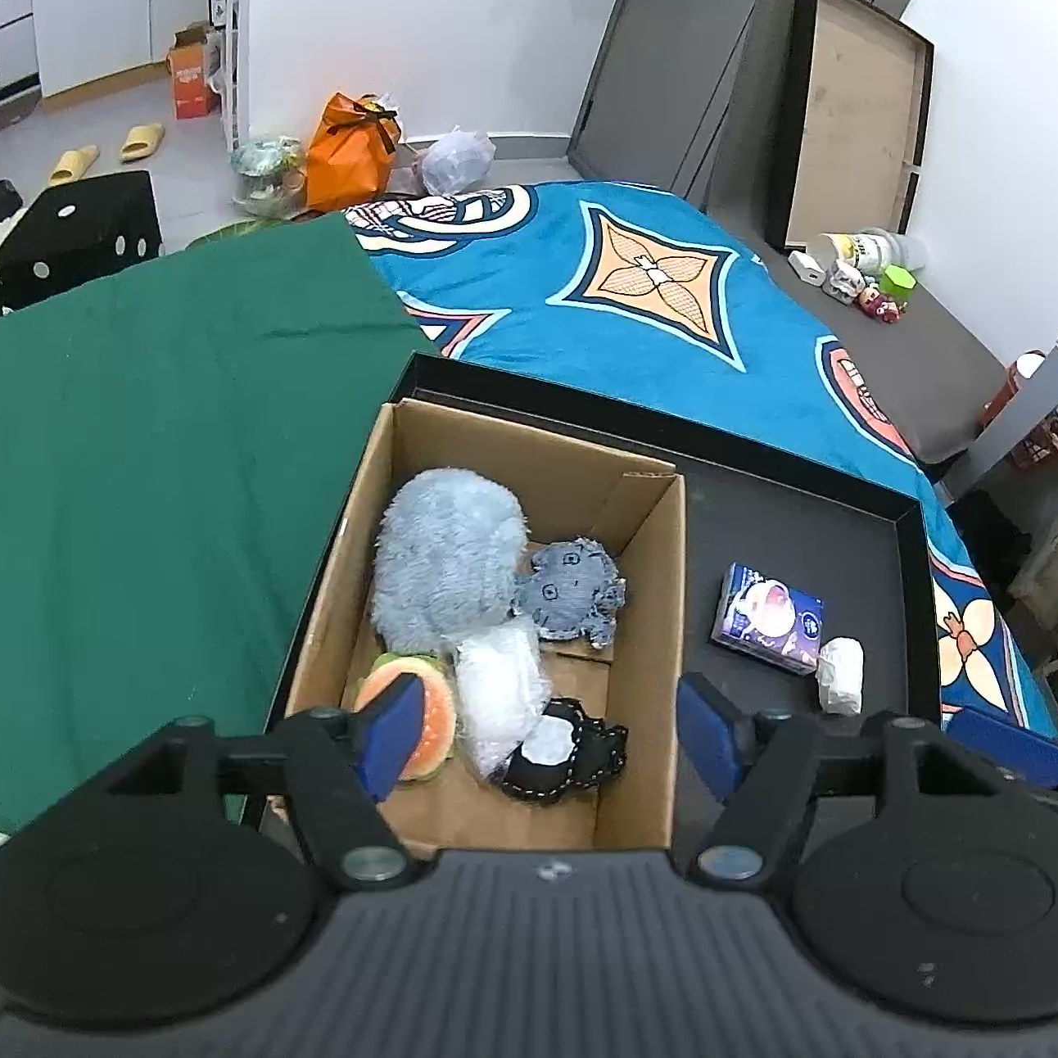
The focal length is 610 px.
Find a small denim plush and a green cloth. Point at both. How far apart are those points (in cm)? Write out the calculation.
Small denim plush: at (571, 588), depth ≈ 33.9 cm
Green cloth: at (109, 453), depth ≈ 35.1 cm
Difference in the image plane ≈ 34.0 cm
Depth difference = 35.1 − 33.9 = 1.2 cm
Distance = √(difference in the image plane² + depth difference²) = √(34.0² + 1.2²) = 34.0 cm
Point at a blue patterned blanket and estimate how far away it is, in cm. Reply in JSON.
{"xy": [641, 273], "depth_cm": 55.8}
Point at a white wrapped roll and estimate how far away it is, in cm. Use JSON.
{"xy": [842, 675], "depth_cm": 34.6}
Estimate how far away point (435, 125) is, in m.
1.279
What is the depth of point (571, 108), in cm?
142.9
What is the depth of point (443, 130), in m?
1.307
